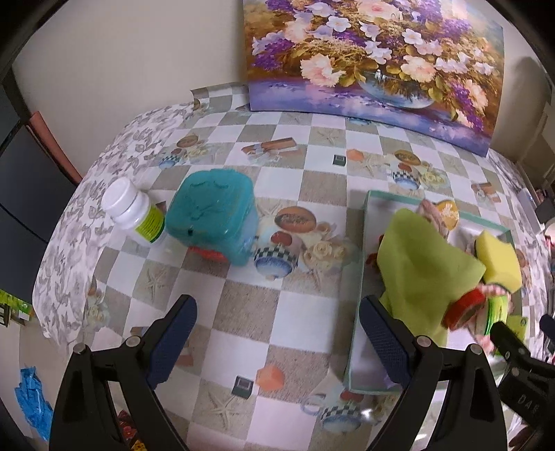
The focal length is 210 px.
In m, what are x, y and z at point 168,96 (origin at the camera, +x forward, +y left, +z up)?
(0.489, 0.337, 0.439)

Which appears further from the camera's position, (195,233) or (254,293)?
(254,293)

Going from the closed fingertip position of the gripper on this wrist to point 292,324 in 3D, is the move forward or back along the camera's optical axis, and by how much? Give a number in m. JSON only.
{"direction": "forward", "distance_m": 0.082}

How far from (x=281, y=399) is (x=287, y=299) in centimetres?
11.3

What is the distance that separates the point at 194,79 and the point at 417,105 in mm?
564

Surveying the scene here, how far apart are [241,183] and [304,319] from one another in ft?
0.503

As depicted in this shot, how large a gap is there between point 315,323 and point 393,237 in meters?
0.119

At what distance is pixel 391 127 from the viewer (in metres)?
0.351

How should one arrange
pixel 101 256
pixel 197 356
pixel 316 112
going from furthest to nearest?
pixel 316 112, pixel 101 256, pixel 197 356

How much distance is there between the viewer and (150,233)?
0.249 m

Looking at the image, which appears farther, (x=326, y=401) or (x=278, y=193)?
(x=278, y=193)

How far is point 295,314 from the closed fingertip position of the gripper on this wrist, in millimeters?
100

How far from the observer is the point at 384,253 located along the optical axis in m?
0.180

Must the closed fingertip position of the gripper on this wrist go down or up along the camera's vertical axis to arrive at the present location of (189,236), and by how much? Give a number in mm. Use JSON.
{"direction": "up", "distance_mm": 37}

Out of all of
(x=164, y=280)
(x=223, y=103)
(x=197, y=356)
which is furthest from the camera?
(x=223, y=103)

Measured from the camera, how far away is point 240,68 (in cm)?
41.4

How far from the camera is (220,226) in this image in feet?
0.582

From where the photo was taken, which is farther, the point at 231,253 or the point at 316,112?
the point at 316,112

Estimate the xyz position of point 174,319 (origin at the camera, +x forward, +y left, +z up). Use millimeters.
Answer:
(85, 47, -37)

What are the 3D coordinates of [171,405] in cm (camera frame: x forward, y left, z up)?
(17.0, 12.5, -19.9)

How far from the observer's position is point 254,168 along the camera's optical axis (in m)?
0.322

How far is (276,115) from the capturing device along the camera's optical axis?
0.394 m

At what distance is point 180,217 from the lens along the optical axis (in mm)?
185

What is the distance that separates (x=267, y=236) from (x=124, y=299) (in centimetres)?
22.7

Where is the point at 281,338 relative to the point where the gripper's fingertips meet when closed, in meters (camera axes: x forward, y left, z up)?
(0.075, -0.005, -0.071)

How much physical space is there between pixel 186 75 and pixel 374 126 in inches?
20.35

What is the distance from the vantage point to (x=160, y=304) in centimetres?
23.3
